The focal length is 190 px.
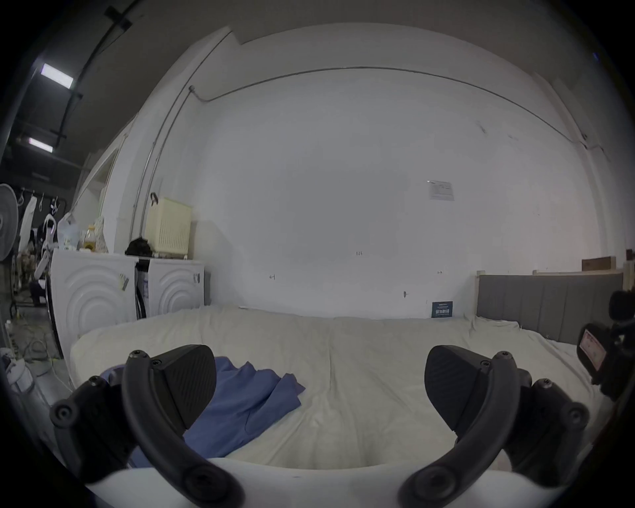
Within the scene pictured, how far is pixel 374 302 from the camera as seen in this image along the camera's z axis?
124.4 cm

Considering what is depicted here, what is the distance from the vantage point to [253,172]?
1518mm

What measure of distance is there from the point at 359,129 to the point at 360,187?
0.582 meters

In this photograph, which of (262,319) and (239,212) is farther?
(239,212)

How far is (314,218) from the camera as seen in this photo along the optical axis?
1.377 meters

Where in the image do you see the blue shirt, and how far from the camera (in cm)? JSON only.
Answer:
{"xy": [241, 405], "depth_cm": 31.3}

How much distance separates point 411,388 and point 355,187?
1291mm

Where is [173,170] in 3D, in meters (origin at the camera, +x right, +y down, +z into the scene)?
(-1.736, -1.018, 1.689)

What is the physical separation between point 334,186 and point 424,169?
756 millimetres

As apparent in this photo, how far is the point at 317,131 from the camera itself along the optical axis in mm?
1441

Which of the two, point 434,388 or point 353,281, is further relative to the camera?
point 353,281

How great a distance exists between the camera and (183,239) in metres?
1.383

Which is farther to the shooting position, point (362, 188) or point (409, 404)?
point (362, 188)

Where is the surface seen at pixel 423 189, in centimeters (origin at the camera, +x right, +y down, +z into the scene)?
(81.1, -50.2, 124.3)

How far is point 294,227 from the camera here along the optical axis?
1400mm

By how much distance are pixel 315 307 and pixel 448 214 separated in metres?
1.229

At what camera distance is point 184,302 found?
1.129 m

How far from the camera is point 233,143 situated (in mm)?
1609
